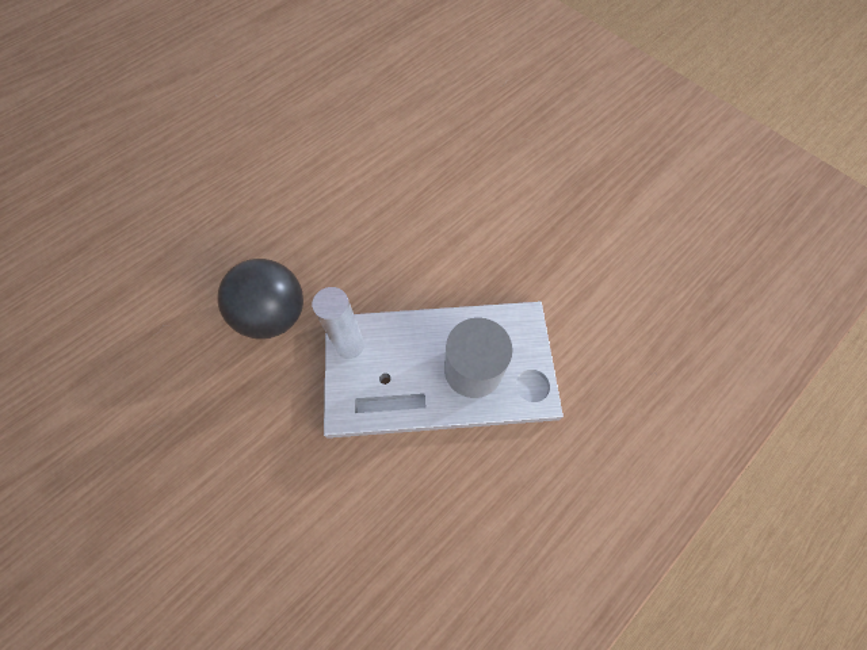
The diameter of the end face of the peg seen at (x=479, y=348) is 4 cm.
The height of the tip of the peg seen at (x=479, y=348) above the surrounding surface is 4 cm.
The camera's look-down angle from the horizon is 67°.
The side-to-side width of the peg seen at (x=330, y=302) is 2 cm.
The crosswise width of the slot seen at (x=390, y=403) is 1 cm.
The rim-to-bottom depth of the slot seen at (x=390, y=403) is 1 cm.
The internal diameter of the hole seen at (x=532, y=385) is 2 cm.
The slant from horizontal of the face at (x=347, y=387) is 0°.
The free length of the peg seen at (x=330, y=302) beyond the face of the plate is 7 cm.
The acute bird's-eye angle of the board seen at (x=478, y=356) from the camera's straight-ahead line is 85°.
